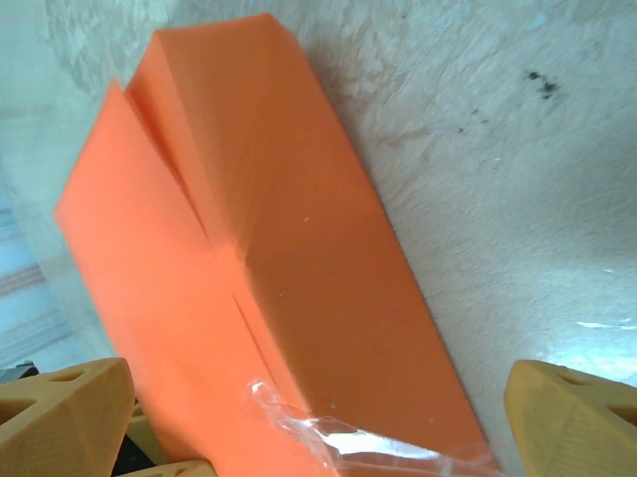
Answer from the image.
Compute the distance along the gripper's forward axis from the finger tips to the folded paper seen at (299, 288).
(1) 60 millimeters
(2) 29 millimeters
(3) 14 millimeters
(4) 7 millimeters
(2)
Tell me the horizontal and vertical moves to align the end effector with the folded paper.
Left: 6 millimeters, then up: 5 millimeters
